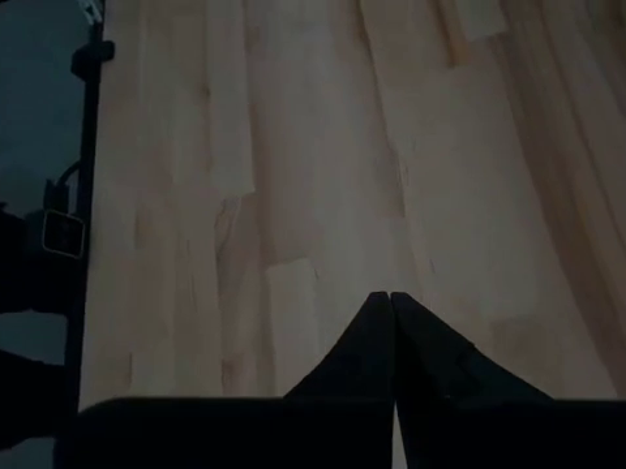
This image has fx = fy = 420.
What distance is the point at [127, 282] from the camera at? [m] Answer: The point at [127, 282] sits about 0.440m away.
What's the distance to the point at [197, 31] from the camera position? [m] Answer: 0.520m or so.
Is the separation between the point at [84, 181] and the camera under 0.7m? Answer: Yes.
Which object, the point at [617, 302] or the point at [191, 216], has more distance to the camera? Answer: The more distant is the point at [191, 216].
